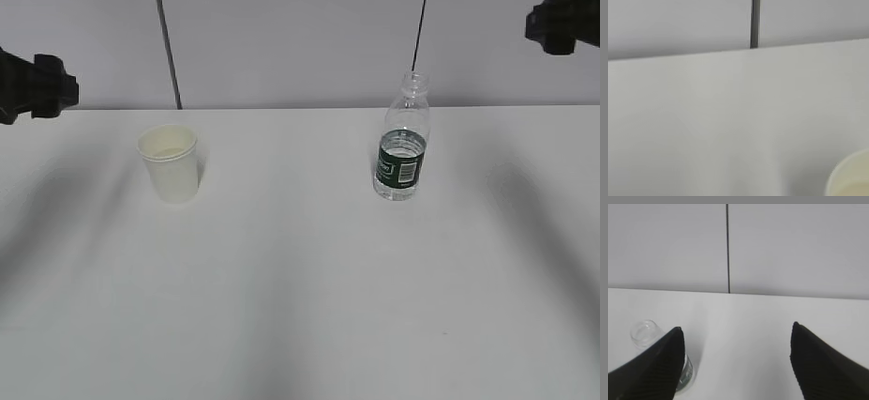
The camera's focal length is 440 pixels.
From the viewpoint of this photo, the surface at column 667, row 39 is 0.436 m away.
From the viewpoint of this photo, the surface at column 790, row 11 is 0.428 m away.
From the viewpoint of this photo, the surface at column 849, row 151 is 0.361 m away.
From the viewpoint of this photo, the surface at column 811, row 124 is 0.378 m away.
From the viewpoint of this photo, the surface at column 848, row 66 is 0.422 m away.
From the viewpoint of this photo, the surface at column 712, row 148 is 0.361 m away.
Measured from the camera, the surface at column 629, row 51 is 0.444 m away.
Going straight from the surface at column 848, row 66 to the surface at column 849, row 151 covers 0.097 m.
